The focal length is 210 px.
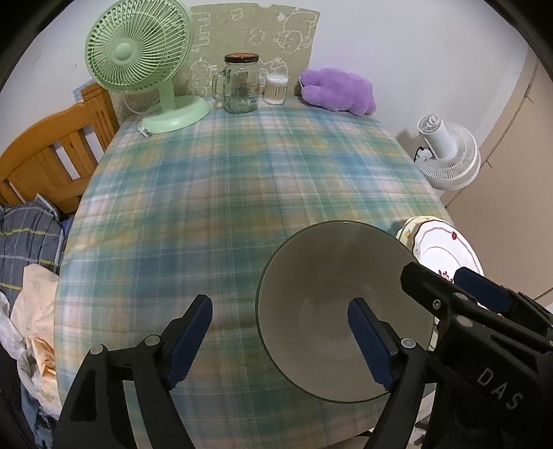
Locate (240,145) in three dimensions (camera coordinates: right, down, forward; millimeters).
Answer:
(-67, -168, 348)

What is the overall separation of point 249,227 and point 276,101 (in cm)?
38.3

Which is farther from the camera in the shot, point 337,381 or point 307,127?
point 307,127

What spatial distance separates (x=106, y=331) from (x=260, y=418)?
0.635 ft

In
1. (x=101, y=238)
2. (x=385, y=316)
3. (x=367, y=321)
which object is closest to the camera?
(x=367, y=321)

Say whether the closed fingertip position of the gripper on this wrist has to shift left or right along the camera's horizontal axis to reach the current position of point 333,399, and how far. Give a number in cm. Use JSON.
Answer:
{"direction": "right", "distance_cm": 3.1}

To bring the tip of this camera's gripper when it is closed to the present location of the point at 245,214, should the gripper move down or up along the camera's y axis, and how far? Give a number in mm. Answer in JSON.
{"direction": "up", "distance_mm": 68}

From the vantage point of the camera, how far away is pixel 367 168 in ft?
1.187

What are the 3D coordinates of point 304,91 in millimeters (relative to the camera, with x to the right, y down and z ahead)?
(67, -379, 442)

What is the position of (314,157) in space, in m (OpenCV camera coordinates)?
(0.064, -0.147, 0.353)

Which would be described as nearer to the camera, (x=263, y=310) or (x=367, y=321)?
(x=367, y=321)

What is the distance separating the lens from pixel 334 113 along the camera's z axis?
0.473 metres

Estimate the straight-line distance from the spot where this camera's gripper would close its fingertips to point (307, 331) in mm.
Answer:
38

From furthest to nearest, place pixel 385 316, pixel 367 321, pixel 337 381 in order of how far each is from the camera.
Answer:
pixel 385 316, pixel 337 381, pixel 367 321

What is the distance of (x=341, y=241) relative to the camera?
158 mm

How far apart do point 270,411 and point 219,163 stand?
34.4 cm

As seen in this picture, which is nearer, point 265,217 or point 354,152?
point 265,217

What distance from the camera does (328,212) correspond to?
11.48 inches

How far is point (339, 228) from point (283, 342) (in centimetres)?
9.1

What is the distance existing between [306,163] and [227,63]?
27.6 centimetres

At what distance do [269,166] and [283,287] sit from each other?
23.7cm

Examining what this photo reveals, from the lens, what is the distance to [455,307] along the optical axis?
0.215ft

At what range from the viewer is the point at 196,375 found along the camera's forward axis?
16.9 cm

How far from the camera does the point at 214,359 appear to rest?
0.181 m

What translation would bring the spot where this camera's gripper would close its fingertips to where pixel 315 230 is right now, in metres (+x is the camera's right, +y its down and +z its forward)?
(0.027, -0.042, 0.023)

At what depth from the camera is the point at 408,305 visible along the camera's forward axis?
133mm

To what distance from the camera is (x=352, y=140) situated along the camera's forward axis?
0.409 m
